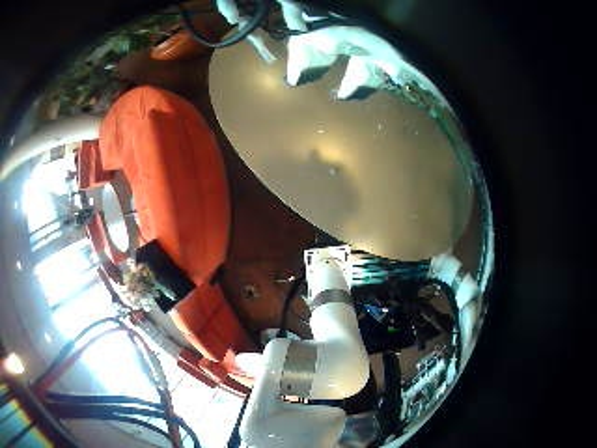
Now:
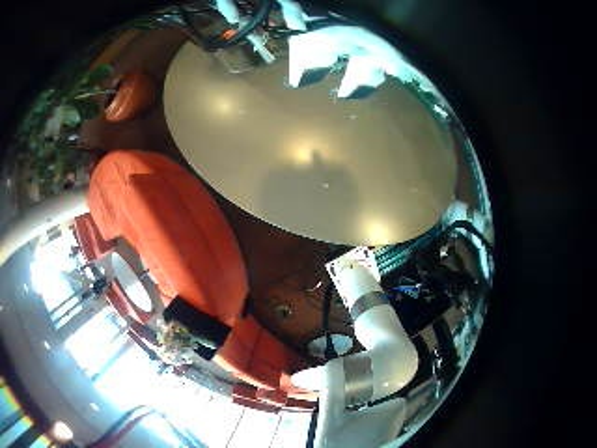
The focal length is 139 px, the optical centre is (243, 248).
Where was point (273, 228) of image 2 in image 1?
[269, 209]
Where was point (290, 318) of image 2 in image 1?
[253, 300]
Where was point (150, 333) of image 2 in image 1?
[118, 275]
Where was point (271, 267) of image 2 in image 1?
[253, 246]
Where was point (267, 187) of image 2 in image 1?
[276, 153]
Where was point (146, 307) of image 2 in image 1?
[122, 247]
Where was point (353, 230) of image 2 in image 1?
[341, 224]
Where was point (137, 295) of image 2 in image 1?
[117, 234]
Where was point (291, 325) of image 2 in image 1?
[252, 308]
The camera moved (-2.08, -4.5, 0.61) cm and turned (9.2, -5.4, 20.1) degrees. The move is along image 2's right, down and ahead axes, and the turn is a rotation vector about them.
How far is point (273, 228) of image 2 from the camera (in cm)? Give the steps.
In image 1: (269, 209)
Lens distortion: small
Without the rotation = (269, 209) rotated by (-9.2, 5.4, -20.1) degrees = (270, 223)
Shift in y = 223 - 228 = -5 px, too small to triangulate
Depth by eye ~ 104.1 cm
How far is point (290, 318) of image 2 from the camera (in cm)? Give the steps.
In image 1: (253, 300)
Lens distortion: too large to triangulate
Depth by eye ~ 134.7 cm
